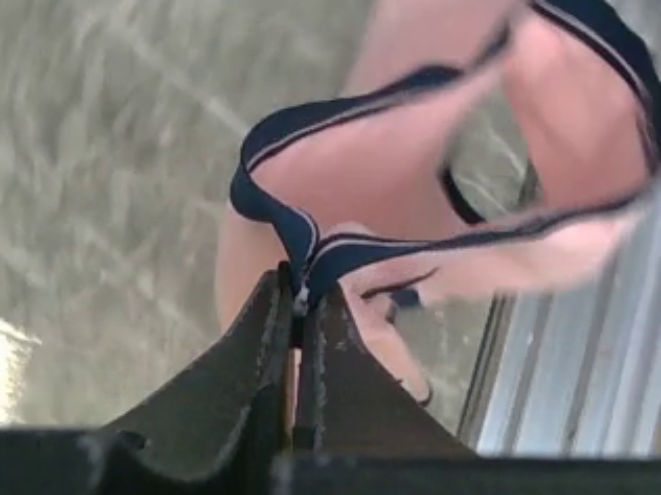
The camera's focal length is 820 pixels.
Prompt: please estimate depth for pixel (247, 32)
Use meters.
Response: 0.373m

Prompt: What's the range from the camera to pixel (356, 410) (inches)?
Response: 3.4in

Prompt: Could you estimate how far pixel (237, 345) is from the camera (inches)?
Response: 4.2in

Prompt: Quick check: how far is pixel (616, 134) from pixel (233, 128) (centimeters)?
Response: 20.8cm

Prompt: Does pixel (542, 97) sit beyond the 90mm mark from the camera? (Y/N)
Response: Y

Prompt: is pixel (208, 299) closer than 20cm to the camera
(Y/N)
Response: N

